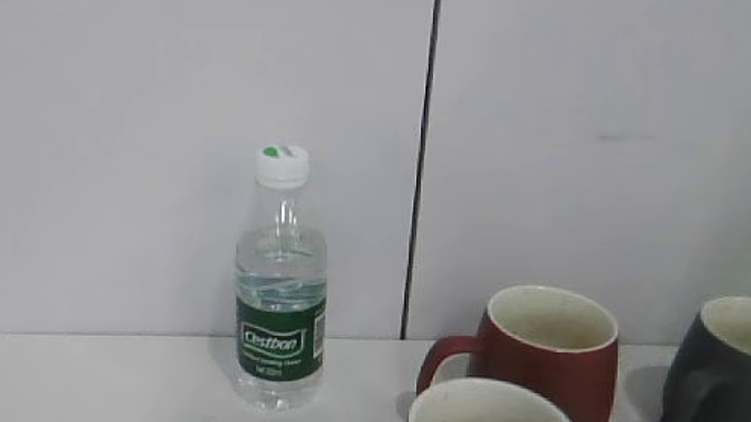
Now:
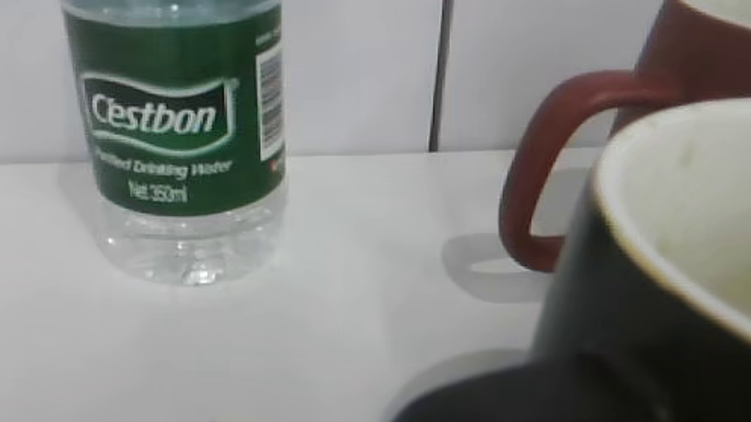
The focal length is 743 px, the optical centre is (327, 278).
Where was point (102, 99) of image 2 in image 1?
[250, 333]
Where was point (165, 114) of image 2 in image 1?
[276, 342]
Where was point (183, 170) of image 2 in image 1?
[280, 363]
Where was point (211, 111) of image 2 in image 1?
[294, 341]
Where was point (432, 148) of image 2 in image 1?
[401, 338]
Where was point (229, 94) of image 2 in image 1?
[302, 335]
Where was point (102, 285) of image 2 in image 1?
[237, 407]
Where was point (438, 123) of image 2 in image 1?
[405, 324]
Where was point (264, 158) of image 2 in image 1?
[314, 356]
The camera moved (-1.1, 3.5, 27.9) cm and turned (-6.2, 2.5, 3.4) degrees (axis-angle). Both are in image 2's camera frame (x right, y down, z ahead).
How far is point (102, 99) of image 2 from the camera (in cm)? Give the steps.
Same point in image 1: (250, 333)
Lens distortion: small
Without the rotation = (250, 333) rotated by (6.2, -2.5, -3.4) degrees = (218, 258)
Disparity in y = 258 - 99 = 159 px
Pixels from centre = 258 - 278 = -20 px
Depth = (focal length * move down - pixels from centre * move ahead) / disparity = (743 * 3.5 - (-20) * 27.9) / 159 = (2600.5 - (-558)) / 159 = 3158.5 / 159 = 19.9 cm
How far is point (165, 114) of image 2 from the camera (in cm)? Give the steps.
Same point in image 1: (276, 342)
Lens distortion: small
Without the rotation = (276, 342) rotated by (6.2, -2.5, -3.4) degrees = (245, 265)
Disparity in y = 265 - 114 = 151 px
Pixels from centre = 265 - 278 = -13 px
Depth = (focal length * move down - pixels from centre * move ahead) / disparity = (743 * 3.5 - (-13) * 27.9) / 151 = (2600.5 - (-362.7)) / 151 = 2963.2 / 151 = 19.6 cm
